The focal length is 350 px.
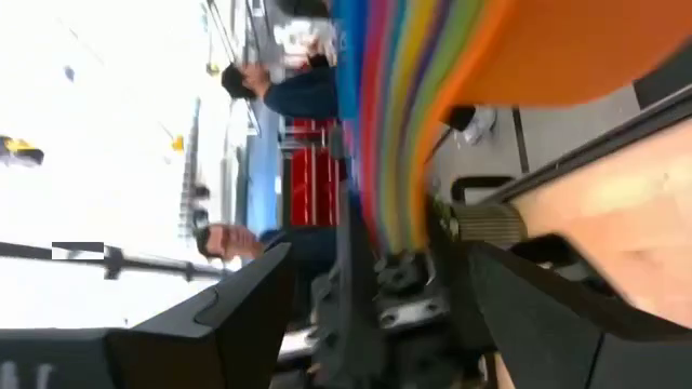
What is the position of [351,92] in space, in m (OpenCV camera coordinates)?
(0.001, -0.030, 0.102)

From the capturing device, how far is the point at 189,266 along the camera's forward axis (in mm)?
3132

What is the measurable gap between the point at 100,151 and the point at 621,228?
375.6cm

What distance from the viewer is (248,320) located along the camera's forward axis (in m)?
0.07

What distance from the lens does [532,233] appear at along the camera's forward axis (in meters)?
0.56

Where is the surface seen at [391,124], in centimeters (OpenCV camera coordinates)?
(1.3, -2.2, 10.5)

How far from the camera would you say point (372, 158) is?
11.3 centimetres

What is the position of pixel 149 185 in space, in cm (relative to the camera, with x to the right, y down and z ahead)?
(-223.5, -13.3, 392.6)

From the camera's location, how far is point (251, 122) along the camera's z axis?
508.8 centimetres

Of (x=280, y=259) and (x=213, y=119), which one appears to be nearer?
(x=280, y=259)

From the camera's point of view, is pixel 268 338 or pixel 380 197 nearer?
pixel 268 338

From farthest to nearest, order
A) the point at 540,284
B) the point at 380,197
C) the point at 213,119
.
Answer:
the point at 213,119 > the point at 380,197 > the point at 540,284

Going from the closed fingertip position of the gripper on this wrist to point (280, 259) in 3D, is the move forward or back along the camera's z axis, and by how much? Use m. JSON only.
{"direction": "back", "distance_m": 0.019}

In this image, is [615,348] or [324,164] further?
[324,164]

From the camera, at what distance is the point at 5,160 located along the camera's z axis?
80.42 inches

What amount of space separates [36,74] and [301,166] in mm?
2929

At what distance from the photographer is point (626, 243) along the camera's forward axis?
1.288ft

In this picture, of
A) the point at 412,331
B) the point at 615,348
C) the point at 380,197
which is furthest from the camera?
the point at 412,331

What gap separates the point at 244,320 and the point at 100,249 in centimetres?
226.9

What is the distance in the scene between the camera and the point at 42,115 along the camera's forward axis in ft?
8.21

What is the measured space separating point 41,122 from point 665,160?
334.9 cm

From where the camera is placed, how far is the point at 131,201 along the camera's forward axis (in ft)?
11.75

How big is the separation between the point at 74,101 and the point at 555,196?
136.86 inches

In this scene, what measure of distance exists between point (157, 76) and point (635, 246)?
4.61m

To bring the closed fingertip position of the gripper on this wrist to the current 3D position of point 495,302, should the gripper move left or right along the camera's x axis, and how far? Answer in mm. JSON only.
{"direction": "right", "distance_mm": 28}

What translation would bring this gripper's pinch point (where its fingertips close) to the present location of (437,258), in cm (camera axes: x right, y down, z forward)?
(2.4, 0.5, 2.7)

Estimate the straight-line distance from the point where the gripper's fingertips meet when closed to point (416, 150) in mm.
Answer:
35
